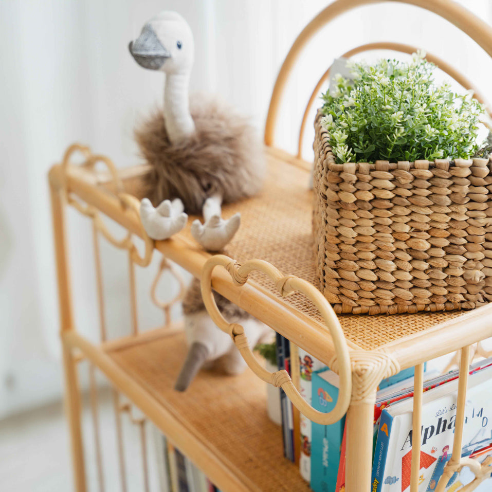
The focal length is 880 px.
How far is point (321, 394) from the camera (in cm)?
96.5
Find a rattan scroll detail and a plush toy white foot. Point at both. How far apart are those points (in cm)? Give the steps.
Rattan scroll detail: pixel (243, 344), depth ≈ 87.6 cm
Plush toy white foot: pixel (215, 225), depth ≈ 96.5 cm
Offset in the image plane ≈ 12.4 cm
Depth offset = 96.5 − 87.6 = 8.9 cm
Distance = √(offset in the image plane² + depth offset²) = √(12.4² + 8.9²) = 15.3 cm
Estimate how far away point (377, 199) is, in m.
0.808
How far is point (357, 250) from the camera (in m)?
0.828
